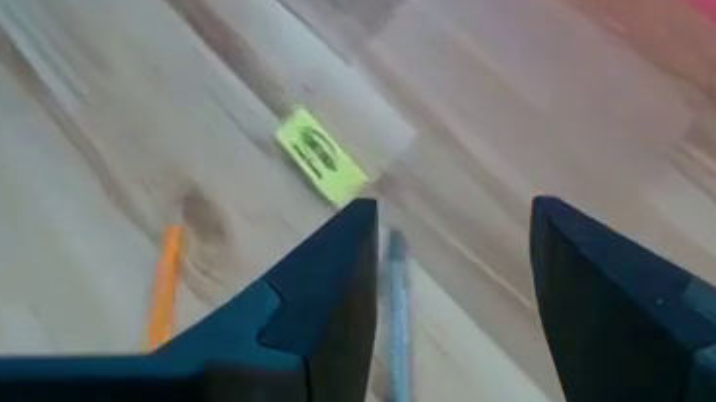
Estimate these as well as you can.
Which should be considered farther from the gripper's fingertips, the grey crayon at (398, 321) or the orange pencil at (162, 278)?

orange pencil

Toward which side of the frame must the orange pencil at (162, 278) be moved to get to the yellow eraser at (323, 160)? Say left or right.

right

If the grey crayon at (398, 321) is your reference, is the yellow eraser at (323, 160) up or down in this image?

up

